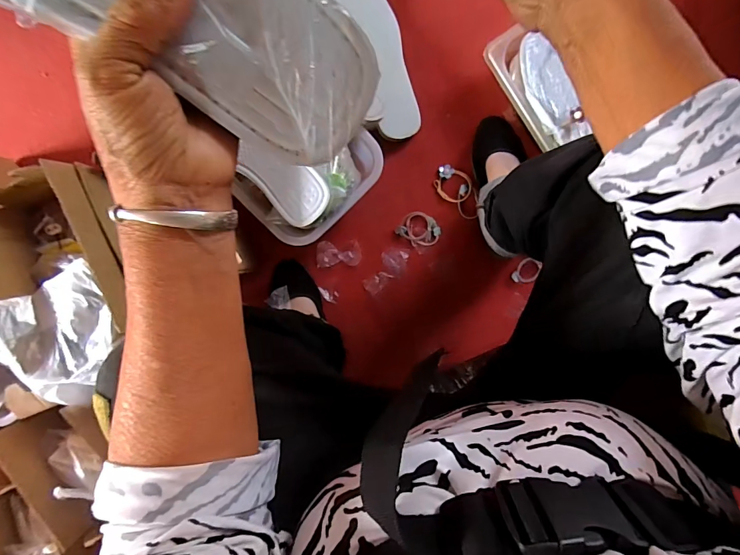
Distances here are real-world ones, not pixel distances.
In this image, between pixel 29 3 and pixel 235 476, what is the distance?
0.790 ft

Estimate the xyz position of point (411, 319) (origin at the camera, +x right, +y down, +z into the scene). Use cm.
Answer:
(7.4, 7.5, 69.6)

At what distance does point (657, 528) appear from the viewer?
176 mm

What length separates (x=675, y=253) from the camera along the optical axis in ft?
0.689

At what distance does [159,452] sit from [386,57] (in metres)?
0.659

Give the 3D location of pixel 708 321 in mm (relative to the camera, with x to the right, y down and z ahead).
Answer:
(184, 24, 212)

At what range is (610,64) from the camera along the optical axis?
0.190 metres

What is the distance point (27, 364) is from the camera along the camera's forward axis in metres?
0.492

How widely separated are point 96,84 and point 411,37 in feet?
2.056

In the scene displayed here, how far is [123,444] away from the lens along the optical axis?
0.210 m

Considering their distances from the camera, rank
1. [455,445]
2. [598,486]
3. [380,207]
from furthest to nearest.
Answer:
[380,207] → [455,445] → [598,486]

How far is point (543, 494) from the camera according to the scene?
0.190 meters

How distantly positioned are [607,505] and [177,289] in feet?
0.780

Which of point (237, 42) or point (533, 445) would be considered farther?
point (533, 445)

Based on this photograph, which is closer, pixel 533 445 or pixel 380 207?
pixel 533 445

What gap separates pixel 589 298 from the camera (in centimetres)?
28.6

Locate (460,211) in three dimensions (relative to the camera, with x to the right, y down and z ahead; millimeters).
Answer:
(157, -116, 683)

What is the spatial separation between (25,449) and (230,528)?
22.41 inches

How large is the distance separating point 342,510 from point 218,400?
0.311ft

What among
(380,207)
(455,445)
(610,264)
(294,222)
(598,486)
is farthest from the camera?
(380,207)

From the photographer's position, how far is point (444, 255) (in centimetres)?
69.1

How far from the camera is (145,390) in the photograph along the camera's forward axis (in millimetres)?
205

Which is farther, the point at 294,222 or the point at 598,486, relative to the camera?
the point at 294,222
